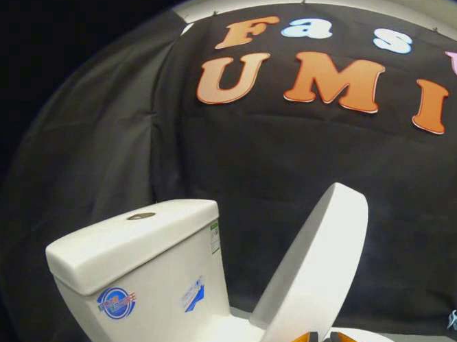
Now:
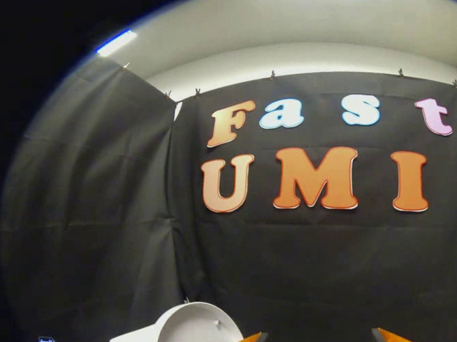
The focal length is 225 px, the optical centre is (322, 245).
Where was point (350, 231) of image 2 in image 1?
[365, 134]
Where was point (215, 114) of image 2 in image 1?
[230, 26]
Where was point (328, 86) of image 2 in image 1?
[362, 19]
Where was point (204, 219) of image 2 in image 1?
[193, 114]
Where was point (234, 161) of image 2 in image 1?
[244, 58]
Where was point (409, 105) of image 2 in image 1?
[440, 52]
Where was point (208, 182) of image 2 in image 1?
[207, 77]
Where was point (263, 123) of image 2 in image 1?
[285, 32]
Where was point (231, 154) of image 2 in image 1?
[242, 53]
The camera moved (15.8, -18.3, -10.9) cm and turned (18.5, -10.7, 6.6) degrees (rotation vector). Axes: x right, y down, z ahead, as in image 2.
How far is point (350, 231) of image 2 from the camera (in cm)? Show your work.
Match in image 1: (365, 134)
Lens distortion: too large to triangulate
Estimated depth ≈ 97.8 cm
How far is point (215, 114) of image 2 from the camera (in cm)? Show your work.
Match in image 1: (230, 26)
Lens distortion: too large to triangulate
Estimated depth ≈ 108.9 cm
